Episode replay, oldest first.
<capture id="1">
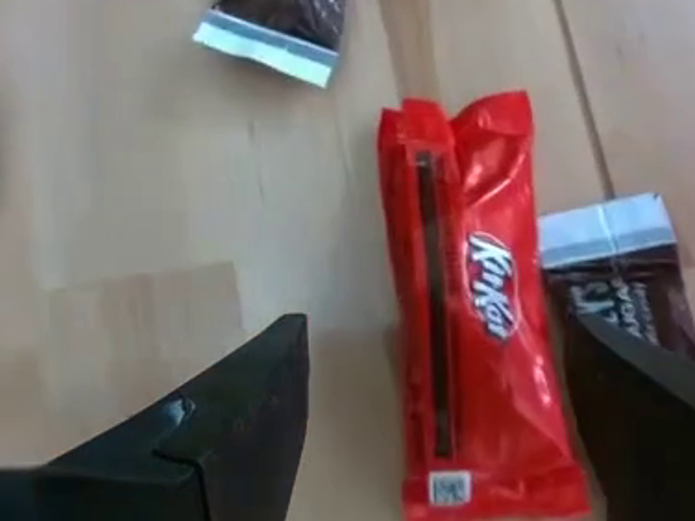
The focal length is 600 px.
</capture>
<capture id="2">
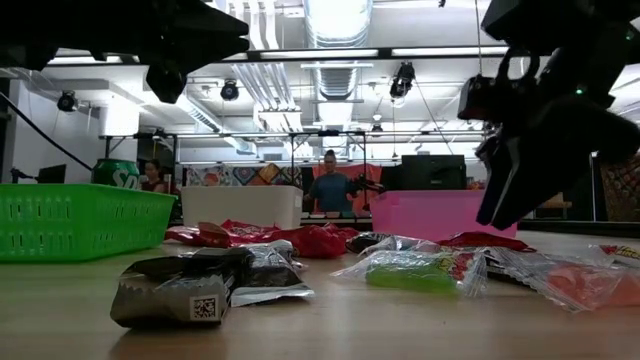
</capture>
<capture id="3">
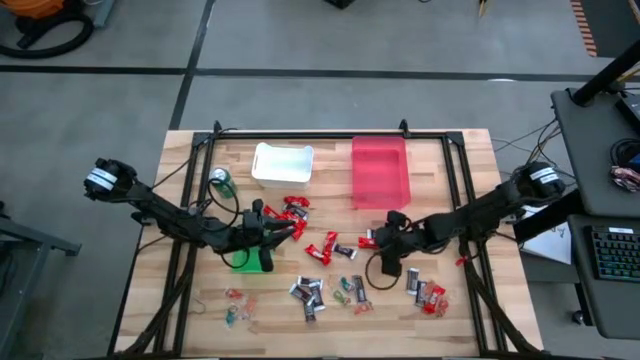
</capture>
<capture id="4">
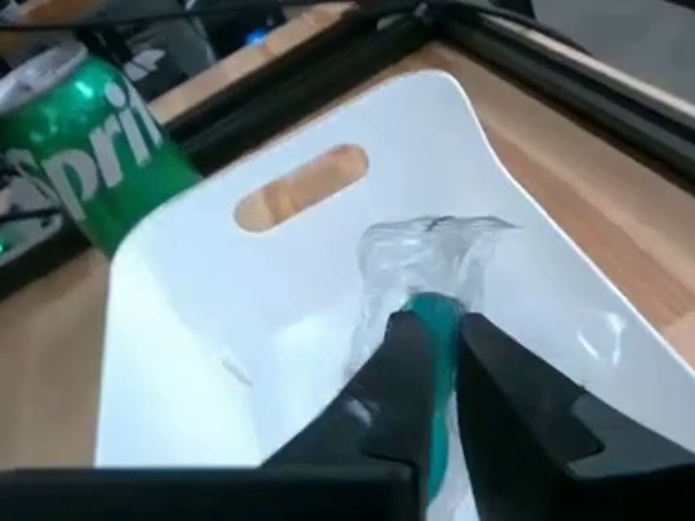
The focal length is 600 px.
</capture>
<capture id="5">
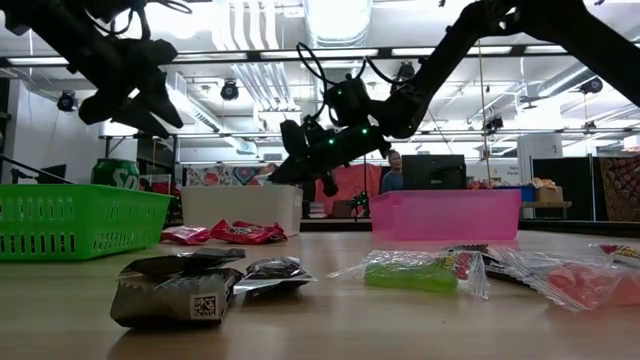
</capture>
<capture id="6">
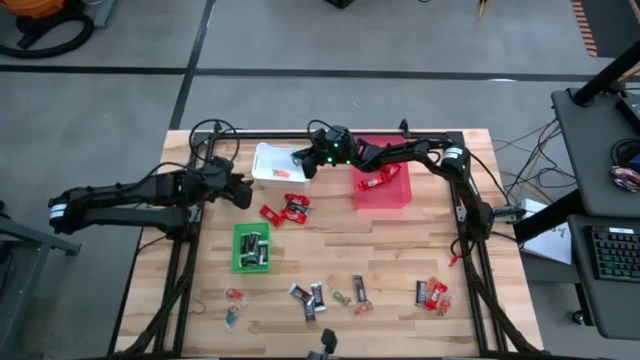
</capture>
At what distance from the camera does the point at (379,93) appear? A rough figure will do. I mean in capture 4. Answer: 221 mm
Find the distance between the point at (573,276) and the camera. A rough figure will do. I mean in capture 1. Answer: 130 mm
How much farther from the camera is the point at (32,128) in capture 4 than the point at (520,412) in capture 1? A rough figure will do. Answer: 147 mm
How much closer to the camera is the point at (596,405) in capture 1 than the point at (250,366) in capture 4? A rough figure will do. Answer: 167 mm
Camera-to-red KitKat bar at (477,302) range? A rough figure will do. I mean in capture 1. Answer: 119 mm
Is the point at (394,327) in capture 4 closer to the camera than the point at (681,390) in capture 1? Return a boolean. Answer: false
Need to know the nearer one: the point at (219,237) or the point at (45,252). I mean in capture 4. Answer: the point at (219,237)
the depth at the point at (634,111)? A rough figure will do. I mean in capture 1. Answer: 140 mm
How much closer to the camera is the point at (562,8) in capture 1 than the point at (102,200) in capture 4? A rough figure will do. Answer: 142 mm
